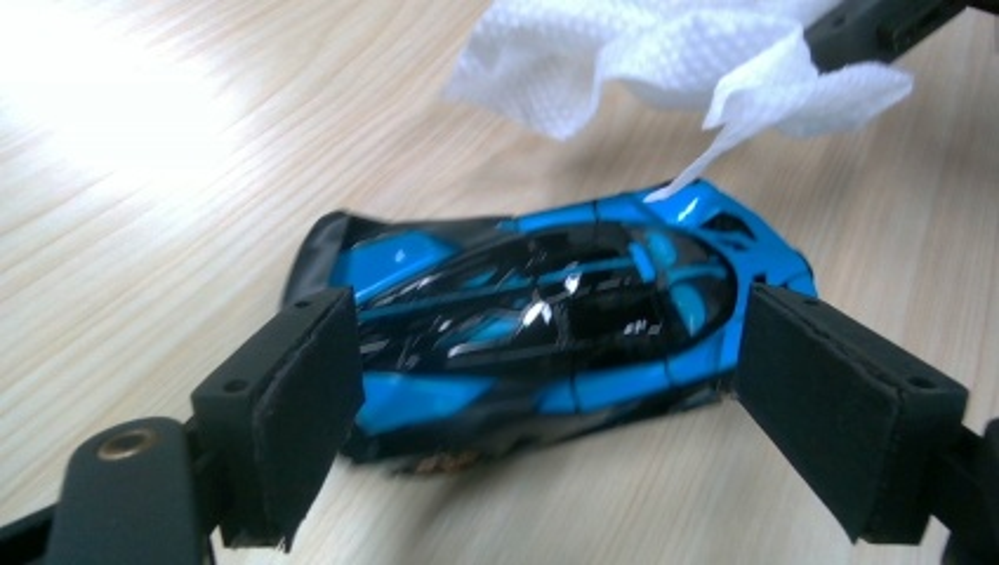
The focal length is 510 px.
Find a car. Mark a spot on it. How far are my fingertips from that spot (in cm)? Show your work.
Where the fingertips would meet: at (546, 311), depth: about 11.2 cm
Car: at (550, 321), depth: about 12.1 cm
Forward = object depth - fingertip depth = 12.1 - 11.2 = 0.9 cm
Right of the fingertips: about 0.2 cm
Down from the fingertips: about 0.3 cm
Distance = sqrt(forward^2 + right^2 + down^2) = sqrt(0.9^2 + 0.2^2 + 0.3^2) = 1.0 cm
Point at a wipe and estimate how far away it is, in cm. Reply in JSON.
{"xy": [710, 55], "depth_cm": 14.0}
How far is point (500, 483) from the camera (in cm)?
13.1
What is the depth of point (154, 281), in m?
0.16
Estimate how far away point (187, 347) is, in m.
0.15
